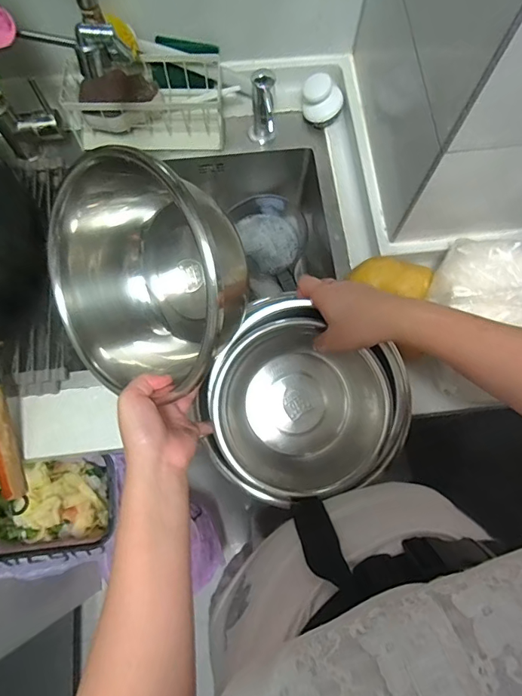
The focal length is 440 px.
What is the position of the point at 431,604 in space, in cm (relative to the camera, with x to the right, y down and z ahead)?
(8.5, 12.8, 22.0)

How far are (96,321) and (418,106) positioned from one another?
1.915 feet

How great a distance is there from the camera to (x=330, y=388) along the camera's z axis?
55.6cm

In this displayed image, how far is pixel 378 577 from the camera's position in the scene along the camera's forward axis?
0.971 ft

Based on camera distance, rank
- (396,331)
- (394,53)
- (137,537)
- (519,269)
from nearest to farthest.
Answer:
(137,537)
(396,331)
(519,269)
(394,53)

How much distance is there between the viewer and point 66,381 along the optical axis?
612 millimetres

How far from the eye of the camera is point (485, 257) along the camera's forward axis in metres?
0.558

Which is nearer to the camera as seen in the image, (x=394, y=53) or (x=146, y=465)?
(x=146, y=465)

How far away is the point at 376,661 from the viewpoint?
202mm

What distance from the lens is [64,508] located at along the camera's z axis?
28.77 inches

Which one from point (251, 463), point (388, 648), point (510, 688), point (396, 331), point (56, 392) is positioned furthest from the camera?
point (56, 392)

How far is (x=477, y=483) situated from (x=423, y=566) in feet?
2.500

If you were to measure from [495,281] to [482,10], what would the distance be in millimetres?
353

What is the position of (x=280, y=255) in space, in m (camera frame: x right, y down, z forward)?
(0.037, -0.178, 0.849)

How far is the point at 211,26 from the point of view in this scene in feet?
2.414

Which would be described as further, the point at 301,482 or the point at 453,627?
the point at 301,482

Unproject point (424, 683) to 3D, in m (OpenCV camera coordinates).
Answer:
(0.070, 0.144, 0.189)

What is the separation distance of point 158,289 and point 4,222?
0.211 m

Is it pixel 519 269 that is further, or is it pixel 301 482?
pixel 519 269

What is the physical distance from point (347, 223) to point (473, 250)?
0.200m

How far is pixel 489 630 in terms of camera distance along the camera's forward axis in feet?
0.655

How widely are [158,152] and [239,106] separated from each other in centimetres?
15.9

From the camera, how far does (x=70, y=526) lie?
2.412 feet
